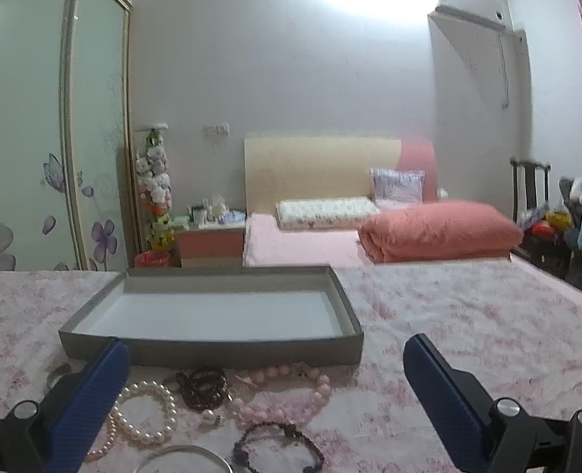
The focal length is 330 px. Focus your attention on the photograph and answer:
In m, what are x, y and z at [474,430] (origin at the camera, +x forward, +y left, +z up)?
(0.060, -0.045, -0.046)

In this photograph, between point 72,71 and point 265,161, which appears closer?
point 72,71

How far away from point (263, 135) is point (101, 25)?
56.43 inches

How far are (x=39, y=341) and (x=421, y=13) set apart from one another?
3.130 metres

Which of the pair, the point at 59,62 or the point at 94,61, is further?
the point at 94,61

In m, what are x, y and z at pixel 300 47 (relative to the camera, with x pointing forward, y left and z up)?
(2.204, -0.090, 1.429)

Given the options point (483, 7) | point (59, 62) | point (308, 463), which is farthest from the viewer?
point (483, 7)

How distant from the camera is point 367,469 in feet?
0.600

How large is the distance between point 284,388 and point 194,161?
7.472 ft

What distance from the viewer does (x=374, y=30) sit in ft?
7.259

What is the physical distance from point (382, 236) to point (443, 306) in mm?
992

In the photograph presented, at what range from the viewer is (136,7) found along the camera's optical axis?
1969 mm

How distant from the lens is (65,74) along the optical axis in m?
1.283

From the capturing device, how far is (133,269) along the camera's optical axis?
1.575 feet

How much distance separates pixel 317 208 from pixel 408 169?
2.748 feet

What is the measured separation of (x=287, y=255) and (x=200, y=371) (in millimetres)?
1308

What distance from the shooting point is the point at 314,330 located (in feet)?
1.219

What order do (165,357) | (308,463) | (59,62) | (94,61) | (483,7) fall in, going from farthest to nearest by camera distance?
1. (483,7)
2. (94,61)
3. (59,62)
4. (165,357)
5. (308,463)

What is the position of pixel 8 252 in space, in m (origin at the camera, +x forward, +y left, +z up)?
(0.961, 1.120, -0.054)

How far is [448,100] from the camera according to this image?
2.392 metres

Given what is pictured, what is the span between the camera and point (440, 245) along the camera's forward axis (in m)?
1.257

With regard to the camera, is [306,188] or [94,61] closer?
[94,61]

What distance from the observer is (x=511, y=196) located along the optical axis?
2625 millimetres
